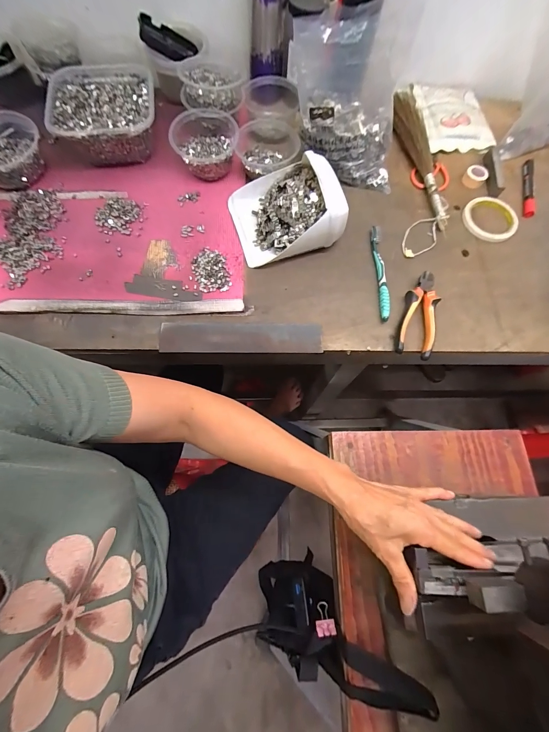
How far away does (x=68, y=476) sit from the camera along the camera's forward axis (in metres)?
0.25

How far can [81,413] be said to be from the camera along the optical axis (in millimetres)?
264

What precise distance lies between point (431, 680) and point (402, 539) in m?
0.19

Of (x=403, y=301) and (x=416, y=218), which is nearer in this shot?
(x=403, y=301)

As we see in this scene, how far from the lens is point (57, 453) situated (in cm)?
24.5

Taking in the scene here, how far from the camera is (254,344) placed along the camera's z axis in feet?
1.54

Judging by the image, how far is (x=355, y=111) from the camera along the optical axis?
525mm

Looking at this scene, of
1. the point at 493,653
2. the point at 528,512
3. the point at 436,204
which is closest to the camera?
the point at 493,653

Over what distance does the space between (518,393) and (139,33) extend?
1369 millimetres

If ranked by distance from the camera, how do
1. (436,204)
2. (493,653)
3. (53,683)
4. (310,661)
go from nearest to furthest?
1. (53,683)
2. (493,653)
3. (310,661)
4. (436,204)

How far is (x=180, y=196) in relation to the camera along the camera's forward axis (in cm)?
54.1

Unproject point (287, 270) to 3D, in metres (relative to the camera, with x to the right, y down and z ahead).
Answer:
(0.022, -0.162, 0.522)

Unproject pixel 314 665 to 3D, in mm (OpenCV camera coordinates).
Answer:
(54, 401, 413)

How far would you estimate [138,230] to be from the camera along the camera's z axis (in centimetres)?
52.4

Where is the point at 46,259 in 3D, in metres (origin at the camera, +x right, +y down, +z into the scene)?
(-0.367, -0.172, 0.497)

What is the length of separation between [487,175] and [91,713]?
880 millimetres

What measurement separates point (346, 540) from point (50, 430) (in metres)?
0.38

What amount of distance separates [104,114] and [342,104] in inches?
16.55

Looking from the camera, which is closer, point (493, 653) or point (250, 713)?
point (493, 653)

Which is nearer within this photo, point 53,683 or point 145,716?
point 53,683

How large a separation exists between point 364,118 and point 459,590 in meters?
0.67

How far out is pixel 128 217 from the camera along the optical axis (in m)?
0.53

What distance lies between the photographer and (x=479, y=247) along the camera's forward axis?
1.833ft
